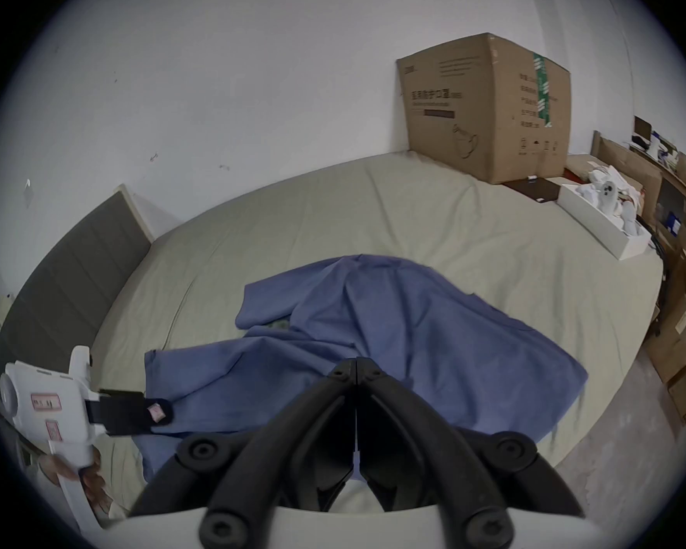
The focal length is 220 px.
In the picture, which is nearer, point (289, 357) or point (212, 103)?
point (289, 357)

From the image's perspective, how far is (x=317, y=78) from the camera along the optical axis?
2.317 feet

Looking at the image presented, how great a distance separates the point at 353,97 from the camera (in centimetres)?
79.4

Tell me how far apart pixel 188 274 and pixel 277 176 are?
2.154ft

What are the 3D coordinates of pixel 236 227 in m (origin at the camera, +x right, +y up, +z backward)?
(-0.350, 0.152, -0.658)

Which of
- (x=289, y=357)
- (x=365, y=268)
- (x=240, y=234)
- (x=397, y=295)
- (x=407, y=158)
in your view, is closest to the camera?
(x=289, y=357)

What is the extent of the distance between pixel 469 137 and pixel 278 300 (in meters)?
0.761

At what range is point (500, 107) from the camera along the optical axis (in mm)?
395

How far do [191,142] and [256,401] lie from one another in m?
1.090

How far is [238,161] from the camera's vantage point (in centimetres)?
86.6

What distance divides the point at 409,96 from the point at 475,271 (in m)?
0.951

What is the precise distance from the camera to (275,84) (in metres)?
0.683

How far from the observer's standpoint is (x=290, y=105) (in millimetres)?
764

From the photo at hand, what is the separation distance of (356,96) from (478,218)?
82.1 cm

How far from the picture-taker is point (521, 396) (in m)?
0.162

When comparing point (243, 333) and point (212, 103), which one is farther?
point (212, 103)

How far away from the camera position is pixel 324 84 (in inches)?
28.69

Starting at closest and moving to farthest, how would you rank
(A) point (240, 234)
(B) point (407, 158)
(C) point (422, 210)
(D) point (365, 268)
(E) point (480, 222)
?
(D) point (365, 268)
(E) point (480, 222)
(C) point (422, 210)
(A) point (240, 234)
(B) point (407, 158)

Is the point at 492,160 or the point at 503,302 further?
the point at 492,160

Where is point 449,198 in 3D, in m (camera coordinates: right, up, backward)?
(0.280, 0.199, -0.511)

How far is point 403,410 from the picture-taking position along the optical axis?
0.209 feet

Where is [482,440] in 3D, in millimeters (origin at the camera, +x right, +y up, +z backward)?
(42, -52, -46)

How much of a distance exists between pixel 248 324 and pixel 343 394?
0.969 feet
